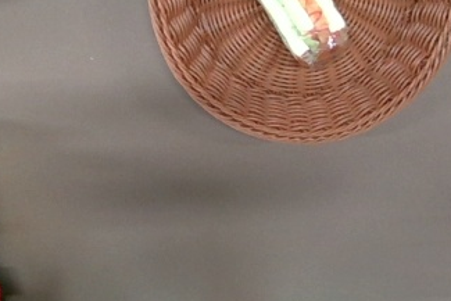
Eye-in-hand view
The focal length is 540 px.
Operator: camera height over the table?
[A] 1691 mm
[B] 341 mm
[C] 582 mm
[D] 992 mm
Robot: [C] 582 mm
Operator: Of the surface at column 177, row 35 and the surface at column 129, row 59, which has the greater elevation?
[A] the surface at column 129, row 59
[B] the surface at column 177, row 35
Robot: [B] the surface at column 177, row 35
